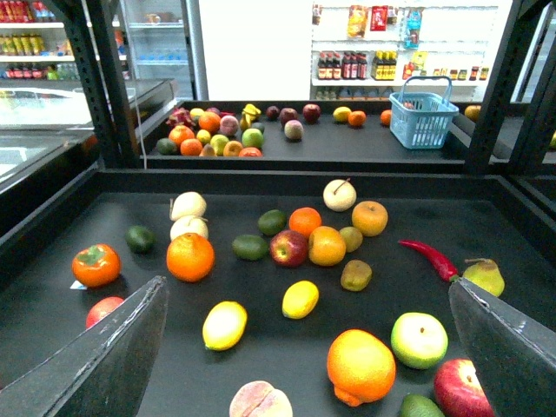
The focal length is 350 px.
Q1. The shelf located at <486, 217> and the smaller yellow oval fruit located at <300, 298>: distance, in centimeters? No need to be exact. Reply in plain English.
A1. The shelf located at <486, 217> and the smaller yellow oval fruit located at <300, 298> are 63 cm apart.

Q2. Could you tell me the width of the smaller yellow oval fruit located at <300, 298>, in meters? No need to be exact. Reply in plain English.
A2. The smaller yellow oval fruit located at <300, 298> measures 0.06 m across.

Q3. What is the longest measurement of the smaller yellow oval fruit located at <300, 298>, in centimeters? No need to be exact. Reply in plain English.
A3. Measured along its longest side, the smaller yellow oval fruit located at <300, 298> is about 8 cm.

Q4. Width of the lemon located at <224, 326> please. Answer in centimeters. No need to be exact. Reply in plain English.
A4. The estimated width of the lemon located at <224, 326> is 7 cm.

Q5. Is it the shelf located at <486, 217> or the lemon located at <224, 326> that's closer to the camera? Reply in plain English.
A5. In the comparison between the shelf located at <486, 217> and the lemon located at <224, 326>, the closer to the camera is the lemon.

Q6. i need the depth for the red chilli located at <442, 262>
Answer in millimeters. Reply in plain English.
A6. From where the picture was taken, the red chilli located at <442, 262> is about 737 mm away.

